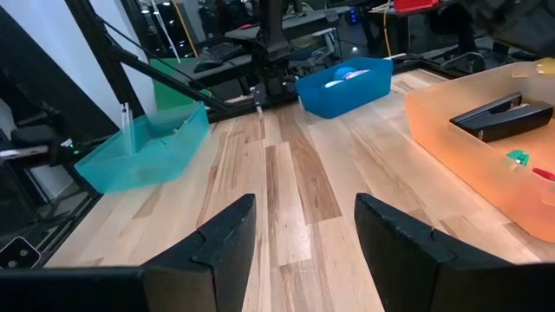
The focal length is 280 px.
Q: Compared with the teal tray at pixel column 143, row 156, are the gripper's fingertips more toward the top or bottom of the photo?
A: Bottom.
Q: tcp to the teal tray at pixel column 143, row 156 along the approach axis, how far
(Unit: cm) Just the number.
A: 35.4
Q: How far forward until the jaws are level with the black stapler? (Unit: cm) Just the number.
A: 25.8
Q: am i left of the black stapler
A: Yep.
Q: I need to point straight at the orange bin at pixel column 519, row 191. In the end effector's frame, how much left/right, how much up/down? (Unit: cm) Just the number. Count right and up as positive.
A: [19.1, -5.6]
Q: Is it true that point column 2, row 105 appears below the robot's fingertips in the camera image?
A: Nope.
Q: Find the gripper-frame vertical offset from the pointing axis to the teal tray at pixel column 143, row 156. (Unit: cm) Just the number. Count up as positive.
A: -11.2
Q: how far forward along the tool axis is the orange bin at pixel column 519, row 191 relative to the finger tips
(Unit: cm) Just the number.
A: 11.6
